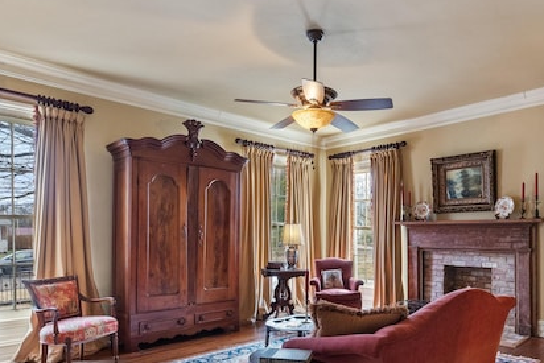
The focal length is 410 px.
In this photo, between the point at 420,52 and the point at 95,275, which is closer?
the point at 420,52

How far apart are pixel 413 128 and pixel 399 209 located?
1245mm

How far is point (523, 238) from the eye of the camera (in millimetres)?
4671

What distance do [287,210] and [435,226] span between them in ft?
7.81

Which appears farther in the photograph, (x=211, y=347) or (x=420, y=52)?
(x=211, y=347)

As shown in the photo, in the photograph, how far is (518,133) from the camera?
4945mm

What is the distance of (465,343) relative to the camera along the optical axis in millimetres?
2624

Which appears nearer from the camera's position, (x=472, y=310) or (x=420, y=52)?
(x=472, y=310)

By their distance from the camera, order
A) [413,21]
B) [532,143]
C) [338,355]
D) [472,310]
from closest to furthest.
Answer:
[338,355] → [472,310] → [413,21] → [532,143]

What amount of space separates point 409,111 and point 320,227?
2.61m

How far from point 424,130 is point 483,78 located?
5.25ft

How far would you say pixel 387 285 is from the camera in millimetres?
6047

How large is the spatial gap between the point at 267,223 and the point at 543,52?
13.9ft

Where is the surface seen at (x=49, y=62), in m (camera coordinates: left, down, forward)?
(2.23, -1.19, 4.71)

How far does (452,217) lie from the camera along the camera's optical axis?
18.2ft

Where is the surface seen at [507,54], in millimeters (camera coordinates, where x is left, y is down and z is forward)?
(-2295, -1235, 3831)

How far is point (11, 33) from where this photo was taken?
4.07 metres

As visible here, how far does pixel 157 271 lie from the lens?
4.86 m

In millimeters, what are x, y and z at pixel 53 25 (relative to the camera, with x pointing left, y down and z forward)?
(1777, -1277, 3851)

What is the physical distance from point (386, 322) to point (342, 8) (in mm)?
2348

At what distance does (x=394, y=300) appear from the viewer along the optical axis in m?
5.97

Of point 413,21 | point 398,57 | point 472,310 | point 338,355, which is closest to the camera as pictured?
point 338,355

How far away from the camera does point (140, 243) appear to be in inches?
189
